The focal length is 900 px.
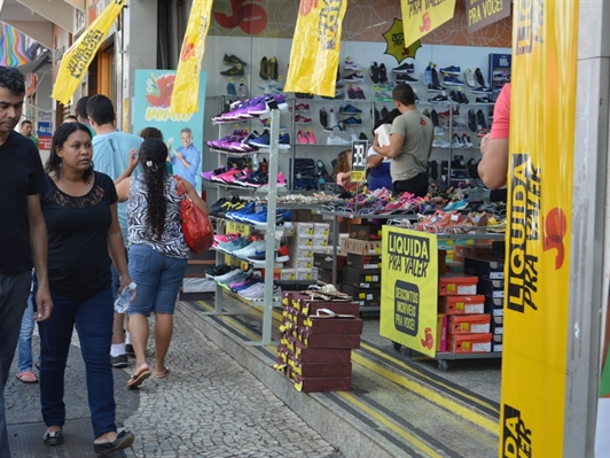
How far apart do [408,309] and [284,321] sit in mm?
959

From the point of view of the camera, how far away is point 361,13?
1363 cm

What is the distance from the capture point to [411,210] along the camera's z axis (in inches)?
335

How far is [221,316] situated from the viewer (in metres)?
9.67

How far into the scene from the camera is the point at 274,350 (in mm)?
7815

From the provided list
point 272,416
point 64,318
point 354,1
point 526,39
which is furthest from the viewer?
point 354,1

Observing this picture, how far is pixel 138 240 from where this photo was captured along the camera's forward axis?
7.10 metres

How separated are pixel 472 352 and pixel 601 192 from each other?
3.66 meters

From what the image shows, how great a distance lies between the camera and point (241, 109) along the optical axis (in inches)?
343

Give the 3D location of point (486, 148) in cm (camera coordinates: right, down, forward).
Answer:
(80, -35, 396)

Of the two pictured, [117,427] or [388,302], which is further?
[388,302]

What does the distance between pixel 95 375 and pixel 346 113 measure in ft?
29.2

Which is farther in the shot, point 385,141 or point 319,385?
point 385,141

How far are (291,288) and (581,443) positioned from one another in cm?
672

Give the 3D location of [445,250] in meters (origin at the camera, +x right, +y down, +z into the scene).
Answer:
(1.04, 0.16, 6.65)

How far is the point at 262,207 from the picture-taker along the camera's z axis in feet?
27.7

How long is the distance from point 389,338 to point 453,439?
199 cm

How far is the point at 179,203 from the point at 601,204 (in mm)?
4600

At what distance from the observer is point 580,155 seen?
306cm

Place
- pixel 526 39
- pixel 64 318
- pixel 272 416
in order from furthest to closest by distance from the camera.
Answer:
pixel 272 416 → pixel 64 318 → pixel 526 39

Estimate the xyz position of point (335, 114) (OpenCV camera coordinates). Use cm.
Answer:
(46, -174, 1365)

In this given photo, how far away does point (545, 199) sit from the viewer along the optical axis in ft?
10.6

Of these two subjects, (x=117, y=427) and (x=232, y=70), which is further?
(x=232, y=70)
